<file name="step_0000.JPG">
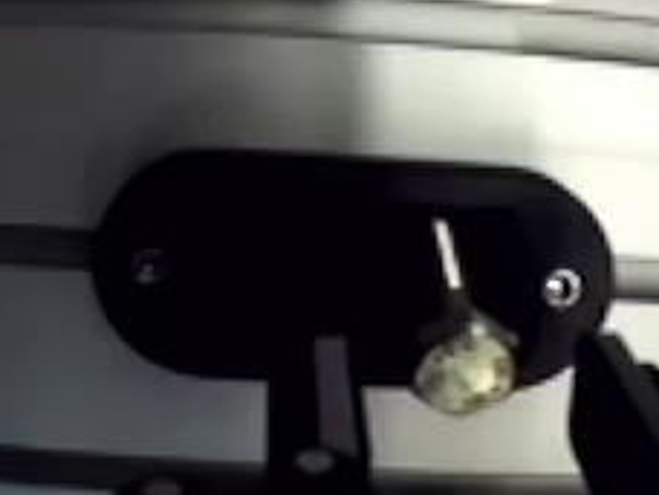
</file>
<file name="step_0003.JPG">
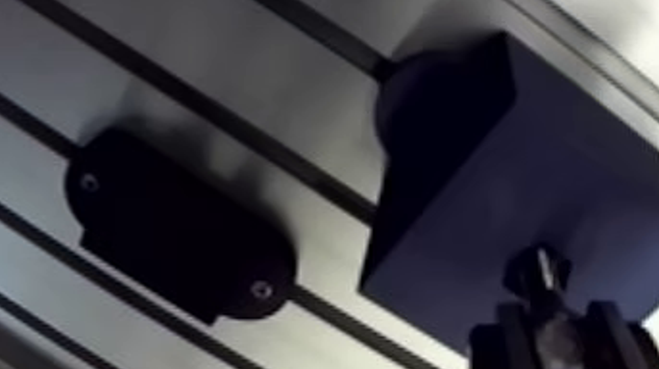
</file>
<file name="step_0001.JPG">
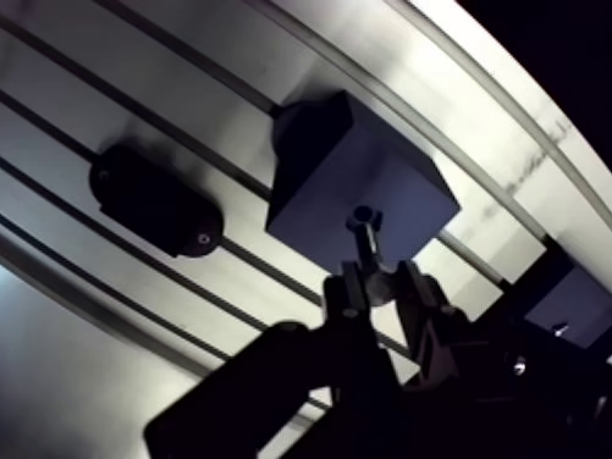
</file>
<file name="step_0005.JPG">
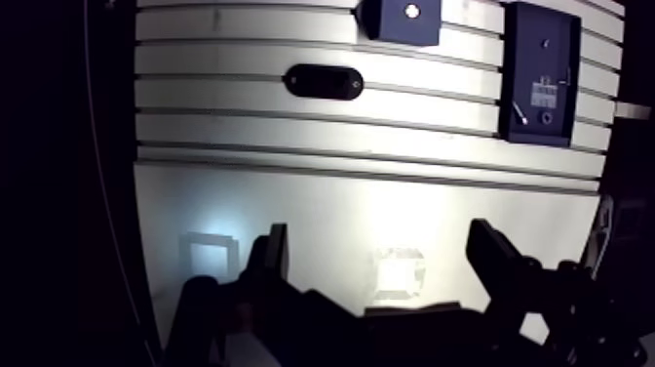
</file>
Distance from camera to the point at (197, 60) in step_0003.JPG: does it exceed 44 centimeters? no
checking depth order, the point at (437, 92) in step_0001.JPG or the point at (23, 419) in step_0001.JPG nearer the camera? point at (437, 92) in step_0001.JPG
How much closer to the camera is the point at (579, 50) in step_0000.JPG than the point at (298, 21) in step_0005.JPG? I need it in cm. 24.0
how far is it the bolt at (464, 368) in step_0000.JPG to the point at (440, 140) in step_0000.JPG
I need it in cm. 5.9
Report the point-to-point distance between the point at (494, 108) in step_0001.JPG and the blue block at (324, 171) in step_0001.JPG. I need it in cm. 13.2
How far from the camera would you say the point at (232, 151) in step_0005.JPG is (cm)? 52.5
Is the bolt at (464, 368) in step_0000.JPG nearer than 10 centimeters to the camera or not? no
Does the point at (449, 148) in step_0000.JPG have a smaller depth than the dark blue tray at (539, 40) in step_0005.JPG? yes
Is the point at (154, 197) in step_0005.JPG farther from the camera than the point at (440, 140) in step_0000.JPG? yes
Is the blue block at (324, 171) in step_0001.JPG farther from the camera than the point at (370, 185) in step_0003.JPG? no
